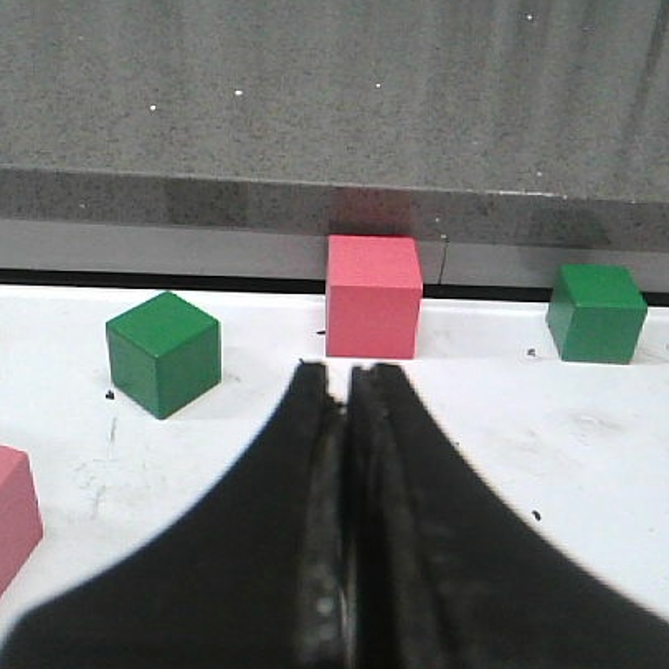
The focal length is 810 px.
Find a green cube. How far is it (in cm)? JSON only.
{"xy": [164, 344], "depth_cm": 46.6}
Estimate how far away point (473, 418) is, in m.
0.50
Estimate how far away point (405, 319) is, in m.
0.52
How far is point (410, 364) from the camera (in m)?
0.54
